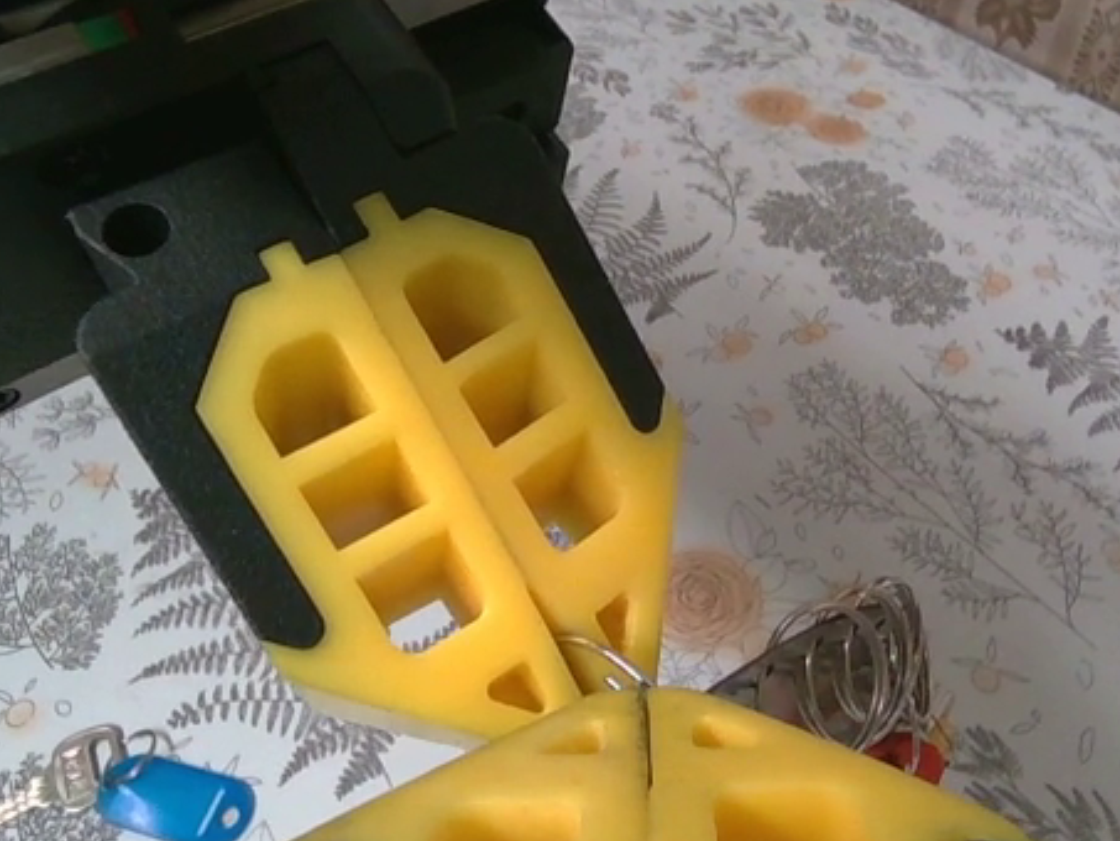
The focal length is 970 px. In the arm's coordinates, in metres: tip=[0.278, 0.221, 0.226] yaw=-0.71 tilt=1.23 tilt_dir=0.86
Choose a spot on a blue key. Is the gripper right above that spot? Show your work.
Blue key: pixel (171, 795)
Spot straight below the gripper: below the picture
Offset right in the picture ≈ -0.141 m
Offset up in the picture ≈ 0.077 m
Picture right, in the arm's axes = (cos(yaw), sin(yaw)) = (cos(-0.71), sin(-0.71)) = (0.758, -0.652)
Picture up, in the arm's axes = (-sin(yaw), cos(yaw)) = (0.652, 0.758)
Move = offset right · picture right + offset up · picture up = -0.141 · (0.758, -0.652) + 0.077 · (0.652, 0.758) = (-0.057, 0.150) m
Target = tip + move = (0.278, 0.221) + (-0.057, 0.150) = (0.221, 0.371) m
Length of the move = √((-0.057)² + 0.150²) = 0.160 m
Lined up (within 0.02 m)? 0.160 ≥ 0.02, so no
